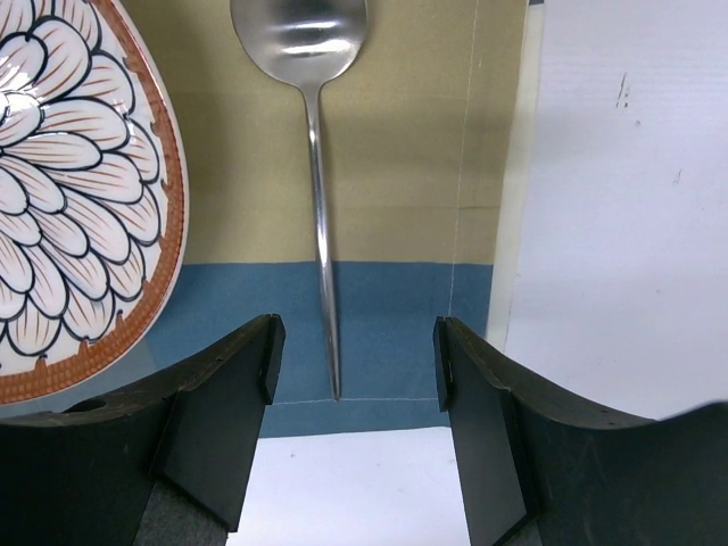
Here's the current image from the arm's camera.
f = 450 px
### For alignment with the flower-patterned plate at pixel x=94, y=175, is a rightward move of the end effector required? Answer in JSON.
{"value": false}

### What lateral offset separates the spoon at pixel x=304, y=42 from the gripper's fingertips? In mm, please. Answer in JSON. Count right as positive.
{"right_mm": -22}

### Give the along-axis distance from the fingertip plane to the spoon at pixel x=304, y=42. In mm, please. Answer in JSON.
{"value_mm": 96}

### how far forward along the gripper's axis is the flower-patterned plate at pixel x=94, y=175 relative to the finger tips
In mm, please. Answer in JSON.
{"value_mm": 64}

